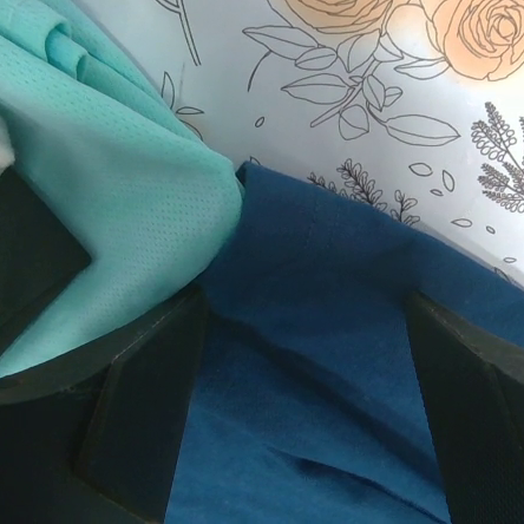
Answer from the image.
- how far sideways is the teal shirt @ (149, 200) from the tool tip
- For the teal shirt @ (149, 200): 3.8 cm to the left.
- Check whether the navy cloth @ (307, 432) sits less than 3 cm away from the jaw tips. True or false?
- false
